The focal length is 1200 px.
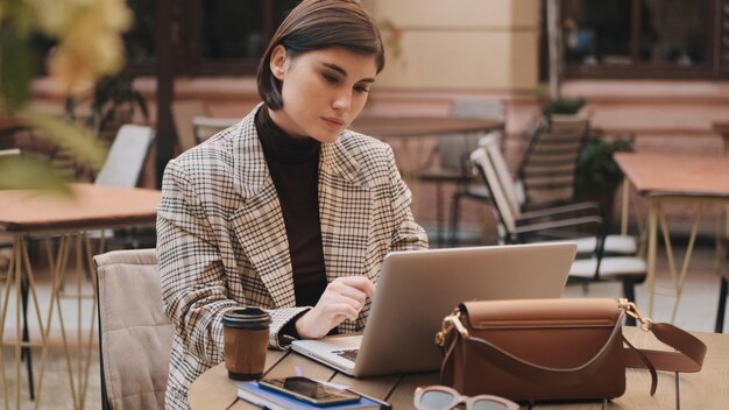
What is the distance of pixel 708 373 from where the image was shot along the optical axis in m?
2.02

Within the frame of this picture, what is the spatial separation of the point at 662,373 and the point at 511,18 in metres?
7.22

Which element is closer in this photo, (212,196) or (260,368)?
(260,368)

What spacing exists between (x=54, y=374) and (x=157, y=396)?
9.04ft

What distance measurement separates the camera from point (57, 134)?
542 mm

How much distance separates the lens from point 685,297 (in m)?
6.67

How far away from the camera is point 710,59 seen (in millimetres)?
9117

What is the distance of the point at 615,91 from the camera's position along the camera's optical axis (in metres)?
9.09

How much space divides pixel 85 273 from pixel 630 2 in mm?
4654

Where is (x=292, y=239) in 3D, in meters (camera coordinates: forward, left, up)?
(2.34, 0.14, -0.07)

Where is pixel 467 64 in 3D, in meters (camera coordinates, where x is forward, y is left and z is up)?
(9.12, -0.78, 1.06)

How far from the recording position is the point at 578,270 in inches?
182

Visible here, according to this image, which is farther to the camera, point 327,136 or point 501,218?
point 501,218

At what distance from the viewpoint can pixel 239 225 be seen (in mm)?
2221

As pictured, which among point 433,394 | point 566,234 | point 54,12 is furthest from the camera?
point 566,234

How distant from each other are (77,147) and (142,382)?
196 cm

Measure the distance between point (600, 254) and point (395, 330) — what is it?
9.65ft

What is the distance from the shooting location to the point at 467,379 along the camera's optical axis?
5.47ft

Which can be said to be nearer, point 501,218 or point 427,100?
point 501,218

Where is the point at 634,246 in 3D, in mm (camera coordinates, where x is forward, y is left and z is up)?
(5195, -1165, -179)

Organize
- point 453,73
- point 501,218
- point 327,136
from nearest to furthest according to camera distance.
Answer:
point 327,136
point 501,218
point 453,73

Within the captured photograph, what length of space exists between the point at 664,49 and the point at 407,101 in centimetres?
202

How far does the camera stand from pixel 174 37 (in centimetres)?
957
